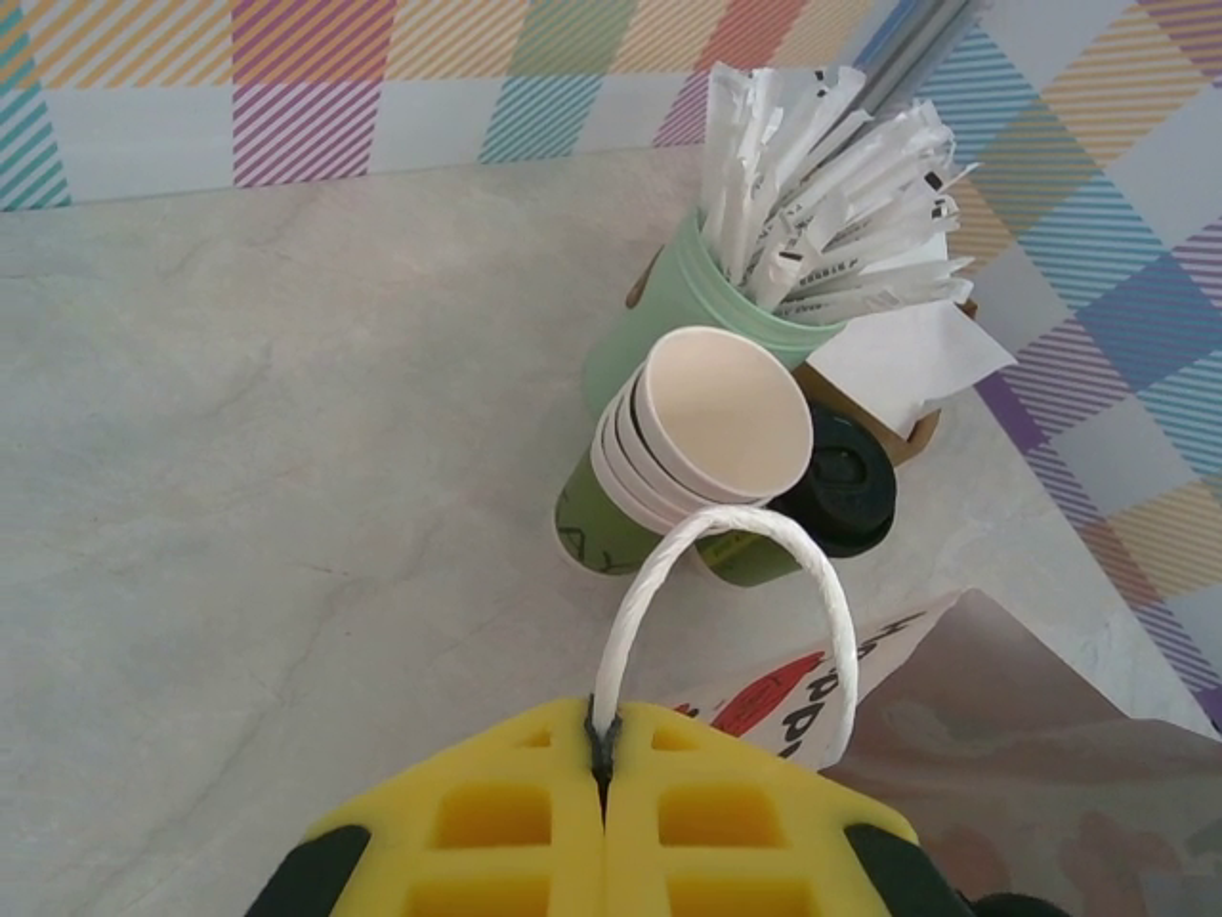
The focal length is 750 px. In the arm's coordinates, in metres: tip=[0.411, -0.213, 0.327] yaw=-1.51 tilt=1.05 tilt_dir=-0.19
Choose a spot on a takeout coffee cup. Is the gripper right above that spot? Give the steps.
Takeout coffee cup: at (697, 411)
Going straight down, the gripper lands at: (334, 867)
Offset right in the image ~ 0.128 m
Offset up in the image ~ 0.196 m
Image right, in the arm's axes = (cos(yaw), sin(yaw)) = (cos(-1.51), sin(-1.51)) = (0.061, -0.998)
Image up, in the arm's axes = (-sin(yaw), cos(yaw)) = (0.998, 0.061)
Move = offset right * image right + offset up * image up = 0.128 * (0.061, -0.998) + 0.196 * (0.998, 0.061) = (0.203, -0.116) m
Target = tip + move = (0.411, -0.213) + (0.203, -0.116) = (0.614, -0.329) m
Length of the move = sqrt(0.203**2 + (-0.116)**2) = 0.234 m
Lined up (within 0.02 m)? 0.234 >= 0.02, so no
